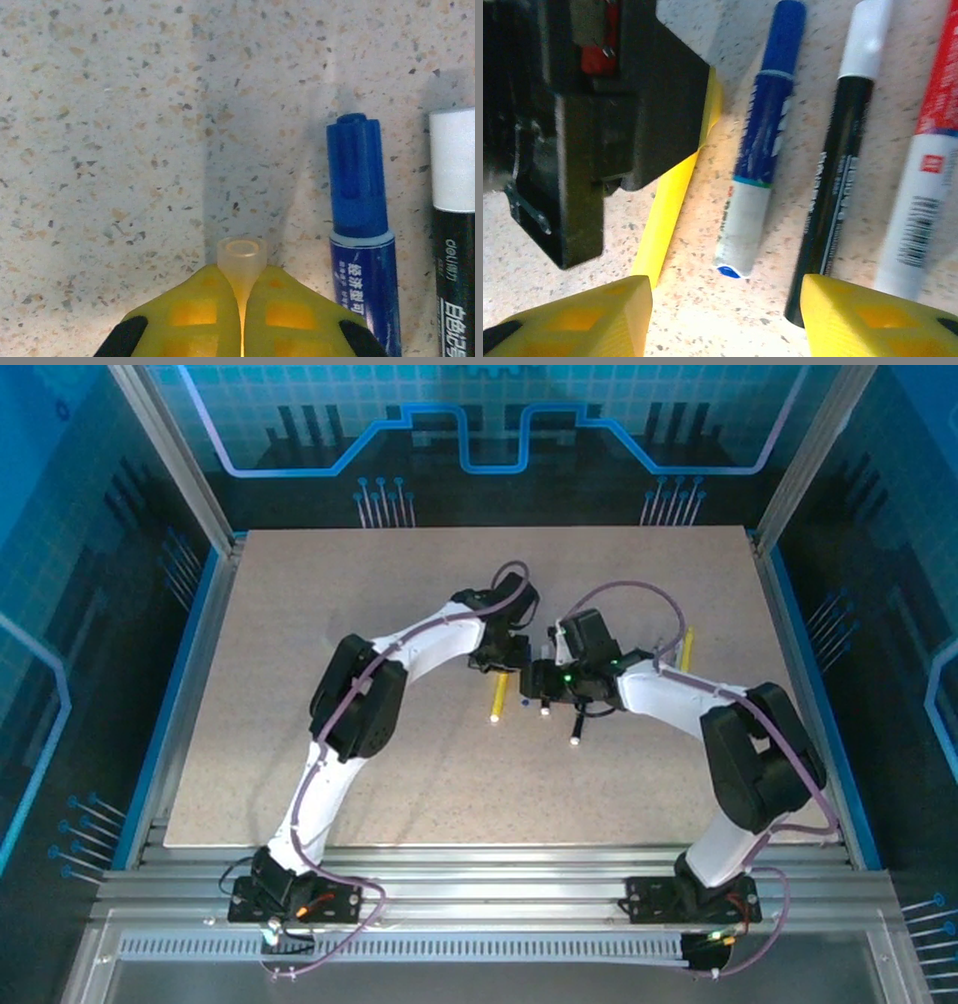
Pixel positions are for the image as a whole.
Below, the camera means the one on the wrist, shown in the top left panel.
1. How far does the camera sit from the spot at pixel 305,115 in cm?
9.1 centimeters.
2. Please report the distance between the lens and the white cap @ 455,160. Measure in cm.
8.6 centimeters.
3. So is the blue cap @ 358,175 further from the camera than 4 centimeters, would you say? Return a boolean.
True
4. Give the depth of the spot at pixel 228,57 relative to the camera. Measure in cm.
8.6 centimeters.
